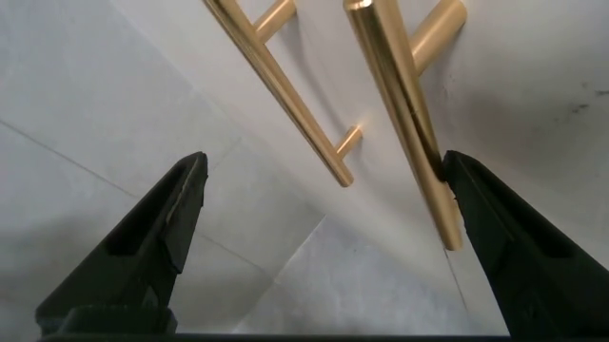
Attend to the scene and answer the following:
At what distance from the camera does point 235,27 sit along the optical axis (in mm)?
125
